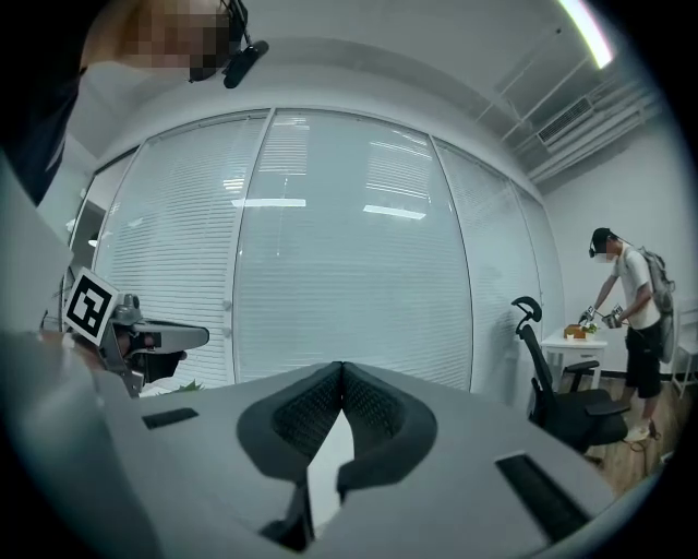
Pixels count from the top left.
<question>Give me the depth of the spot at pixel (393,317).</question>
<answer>629 mm.</answer>
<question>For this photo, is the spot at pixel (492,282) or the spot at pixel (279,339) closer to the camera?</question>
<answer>The spot at pixel (279,339).</answer>
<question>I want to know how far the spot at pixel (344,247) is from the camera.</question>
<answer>636 mm.</answer>
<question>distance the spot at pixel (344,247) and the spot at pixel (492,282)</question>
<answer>877 mm.</answer>
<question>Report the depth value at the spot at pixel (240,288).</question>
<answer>535 mm.</answer>
